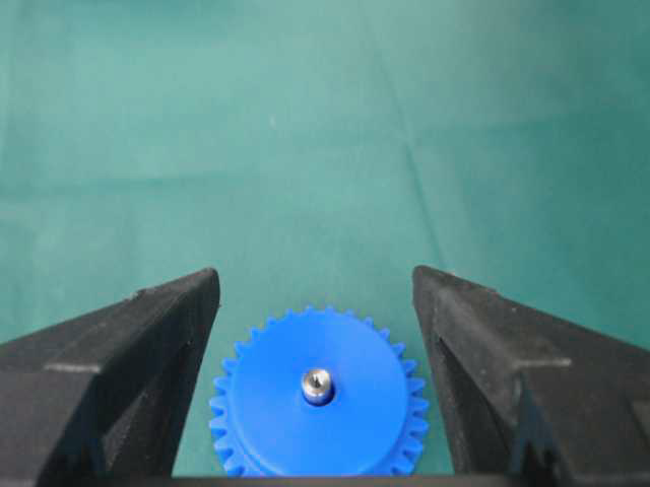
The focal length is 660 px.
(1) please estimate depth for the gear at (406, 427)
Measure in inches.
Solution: 9.7
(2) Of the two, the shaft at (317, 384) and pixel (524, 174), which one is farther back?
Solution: pixel (524, 174)
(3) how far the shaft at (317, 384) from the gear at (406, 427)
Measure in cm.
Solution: 3.7
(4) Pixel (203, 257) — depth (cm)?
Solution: 33.5
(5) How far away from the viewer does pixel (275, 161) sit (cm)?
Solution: 36.5
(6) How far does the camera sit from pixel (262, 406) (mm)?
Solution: 248
